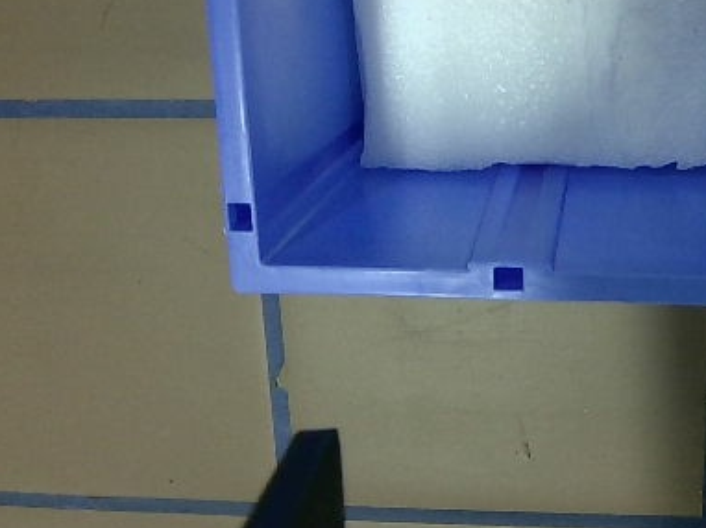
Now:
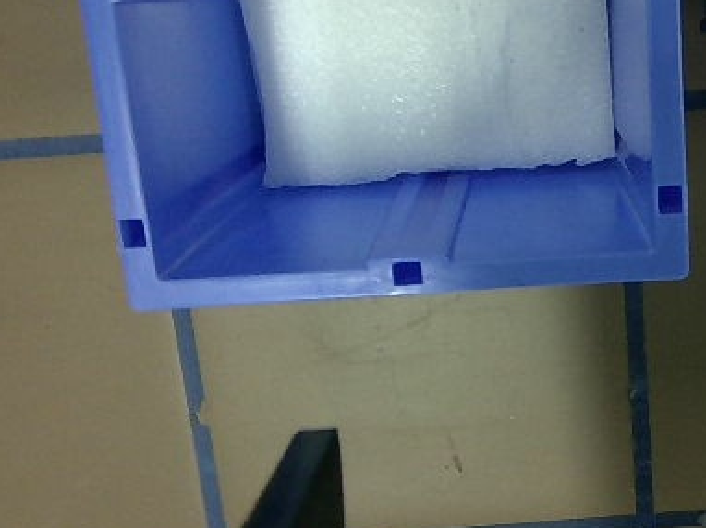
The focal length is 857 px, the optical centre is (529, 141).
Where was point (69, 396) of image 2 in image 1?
[157, 349]
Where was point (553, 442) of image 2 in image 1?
[625, 438]
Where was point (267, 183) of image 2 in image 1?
[363, 163]
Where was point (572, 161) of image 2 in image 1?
[672, 164]
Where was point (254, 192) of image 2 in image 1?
[350, 171]
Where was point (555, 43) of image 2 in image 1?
[666, 43]
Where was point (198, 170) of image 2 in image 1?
[303, 152]
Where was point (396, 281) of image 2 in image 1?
[496, 285]
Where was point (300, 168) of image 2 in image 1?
[398, 151]
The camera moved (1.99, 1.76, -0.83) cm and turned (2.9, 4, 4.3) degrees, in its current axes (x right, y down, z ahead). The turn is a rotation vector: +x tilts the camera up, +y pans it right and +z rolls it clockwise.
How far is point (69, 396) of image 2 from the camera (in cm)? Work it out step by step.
Match in image 1: (157, 349)
Lens distortion: small
Corrected for the turn = (157, 349) rotated by (-2.9, -4, -4.3) degrees = (97, 434)
Disparity in y = 434 − 396 = 38 px
Pixels from centre = 434 − 141 = 293 px
Depth = (focal length × move down − pixels from centre × move ahead) ÷ disparity = (857 × 1.76 − 293 × (-0.83)) ÷ 38 = (1508.32 − (-243.19)) ÷ 38 = 1751.51 ÷ 38 = 46.1 cm
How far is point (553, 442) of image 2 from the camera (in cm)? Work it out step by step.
Match in image 1: (625, 438)
Lens distortion: small
Corrected for the turn = (625, 438) rotated by (-2.9, -4, -4.3) degrees = (590, 479)
Disparity in x = 590 − 553 = 37 px
Pixels from centre = 590 − 529 = 61 px
Depth = (focal length × move right − pixels from centre × move ahead) ÷ disparity = (857 × 1.99 − 61 × (-0.83)) ÷ 37 = (1705.43 − (-50.63)) ÷ 37 = 1756.06 ÷ 37 = 47.5 cm
